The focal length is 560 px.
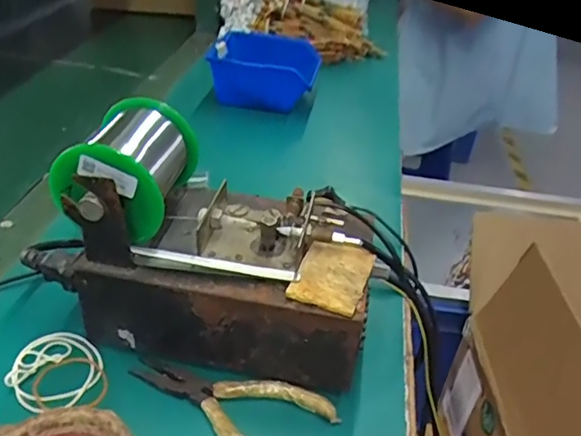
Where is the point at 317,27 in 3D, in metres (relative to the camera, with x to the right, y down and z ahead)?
(0.043, -0.297, 0.872)

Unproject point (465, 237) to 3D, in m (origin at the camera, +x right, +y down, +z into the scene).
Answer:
(0.362, 0.040, 1.159)

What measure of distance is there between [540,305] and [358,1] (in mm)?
558

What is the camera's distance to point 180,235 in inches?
14.66

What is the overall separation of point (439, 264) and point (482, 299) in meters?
0.194

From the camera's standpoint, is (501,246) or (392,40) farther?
(392,40)

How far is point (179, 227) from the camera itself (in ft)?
1.224

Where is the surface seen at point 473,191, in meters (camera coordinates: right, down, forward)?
(0.431, -0.063, 1.318)

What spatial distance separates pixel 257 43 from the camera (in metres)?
0.792

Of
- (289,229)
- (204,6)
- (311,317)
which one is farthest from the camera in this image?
(204,6)

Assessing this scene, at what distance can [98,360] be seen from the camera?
1.195ft

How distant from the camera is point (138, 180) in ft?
1.058

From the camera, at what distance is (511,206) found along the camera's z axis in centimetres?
126.7

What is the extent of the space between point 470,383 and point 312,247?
1.875 ft

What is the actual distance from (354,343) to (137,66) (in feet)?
2.752

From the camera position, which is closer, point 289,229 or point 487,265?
point 289,229

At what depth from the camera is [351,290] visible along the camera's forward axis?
33.3cm

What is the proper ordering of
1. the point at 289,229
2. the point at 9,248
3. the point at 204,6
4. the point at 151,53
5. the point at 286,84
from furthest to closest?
the point at 151,53
the point at 204,6
the point at 286,84
the point at 9,248
the point at 289,229

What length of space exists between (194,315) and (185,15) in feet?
2.319

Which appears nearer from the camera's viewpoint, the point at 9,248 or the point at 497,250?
the point at 9,248

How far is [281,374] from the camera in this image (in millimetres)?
358

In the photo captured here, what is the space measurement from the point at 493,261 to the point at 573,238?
17.4 centimetres

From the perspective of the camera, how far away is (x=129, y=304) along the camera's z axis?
348 mm
